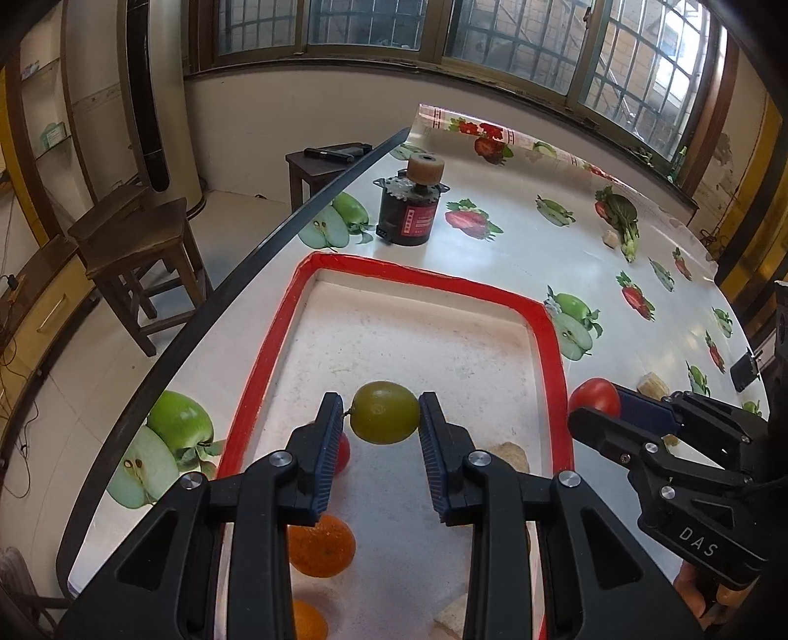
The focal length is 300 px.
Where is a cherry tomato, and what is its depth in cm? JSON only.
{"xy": [597, 394], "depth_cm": 12.3}
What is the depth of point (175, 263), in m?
0.76
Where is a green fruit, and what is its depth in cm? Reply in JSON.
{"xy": [384, 412], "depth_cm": 11.0}
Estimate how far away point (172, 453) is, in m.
0.14
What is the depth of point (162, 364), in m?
0.18
